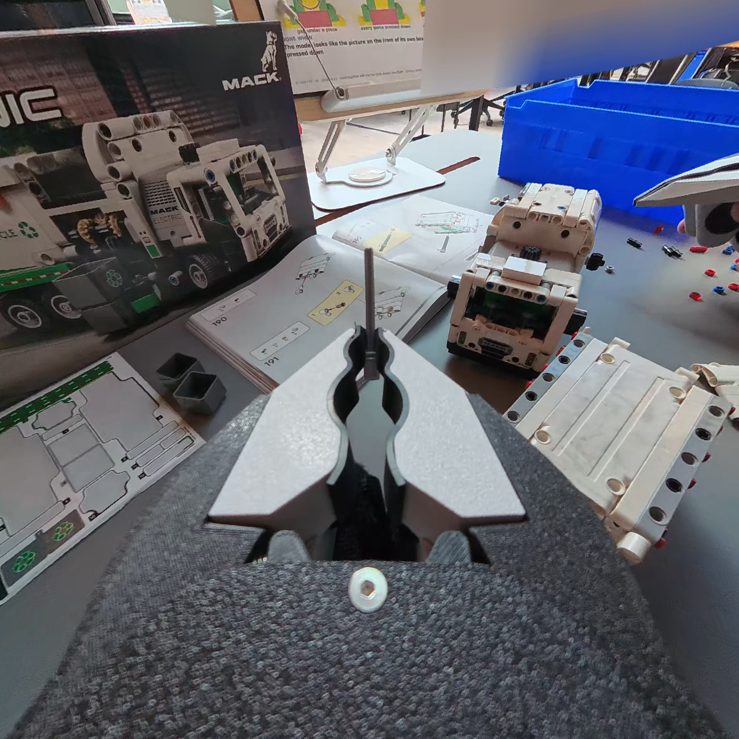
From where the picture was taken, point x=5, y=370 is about 237 millimetres away.
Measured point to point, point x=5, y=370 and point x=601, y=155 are 655 millimetres apart.
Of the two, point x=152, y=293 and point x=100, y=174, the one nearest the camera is point x=100, y=174.
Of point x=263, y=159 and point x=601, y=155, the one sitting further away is point x=601, y=155.
